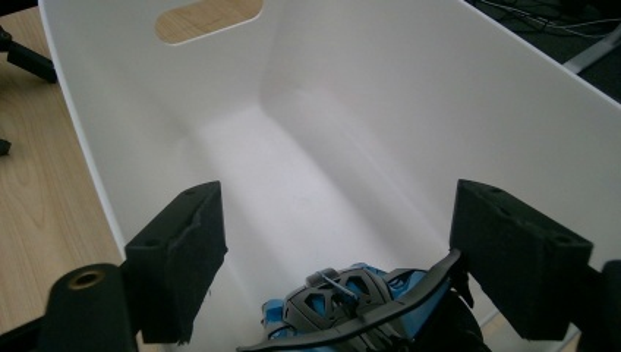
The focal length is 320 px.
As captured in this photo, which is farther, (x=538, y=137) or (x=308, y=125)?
(x=308, y=125)

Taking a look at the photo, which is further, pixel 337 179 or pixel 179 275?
pixel 337 179

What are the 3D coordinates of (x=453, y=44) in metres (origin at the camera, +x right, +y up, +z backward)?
(0.082, 0.075, -0.182)

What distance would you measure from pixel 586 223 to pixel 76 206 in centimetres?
34.2

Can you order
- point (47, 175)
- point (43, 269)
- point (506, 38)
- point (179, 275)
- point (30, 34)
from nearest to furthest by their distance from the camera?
point (179, 275), point (506, 38), point (43, 269), point (47, 175), point (30, 34)

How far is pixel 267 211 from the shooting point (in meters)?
0.26

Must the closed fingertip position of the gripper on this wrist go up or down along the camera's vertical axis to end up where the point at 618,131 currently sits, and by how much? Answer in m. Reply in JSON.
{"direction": "up", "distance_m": 0.025}

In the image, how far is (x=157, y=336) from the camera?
67 mm

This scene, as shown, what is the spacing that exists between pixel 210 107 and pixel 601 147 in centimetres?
26.7

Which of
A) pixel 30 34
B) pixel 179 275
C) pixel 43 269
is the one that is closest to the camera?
pixel 179 275

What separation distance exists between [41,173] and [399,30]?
12.24 inches

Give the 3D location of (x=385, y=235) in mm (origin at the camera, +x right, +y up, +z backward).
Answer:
(59, -47, -249)

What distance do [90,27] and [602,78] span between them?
1.75 m

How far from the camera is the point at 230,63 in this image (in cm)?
26.7

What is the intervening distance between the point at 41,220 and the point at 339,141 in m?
0.25

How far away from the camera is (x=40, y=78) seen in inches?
13.11

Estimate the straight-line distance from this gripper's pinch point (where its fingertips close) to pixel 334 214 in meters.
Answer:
0.15

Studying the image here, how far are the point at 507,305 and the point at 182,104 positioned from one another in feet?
0.86

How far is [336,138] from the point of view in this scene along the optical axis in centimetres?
29.4

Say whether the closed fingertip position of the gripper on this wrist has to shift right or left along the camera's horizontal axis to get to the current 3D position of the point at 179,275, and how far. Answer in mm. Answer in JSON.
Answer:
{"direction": "left", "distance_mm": 37}

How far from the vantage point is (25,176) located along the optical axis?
0.27 metres

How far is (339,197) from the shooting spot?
265 millimetres

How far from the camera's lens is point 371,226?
25.3 cm

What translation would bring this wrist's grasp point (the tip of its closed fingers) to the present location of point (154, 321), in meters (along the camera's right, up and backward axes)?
(-0.041, -0.024, 0.047)

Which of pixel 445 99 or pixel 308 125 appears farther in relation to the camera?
pixel 308 125

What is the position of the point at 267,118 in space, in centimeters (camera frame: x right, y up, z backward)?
(-4.1, 5.5, -30.6)

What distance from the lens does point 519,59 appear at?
0.15 meters
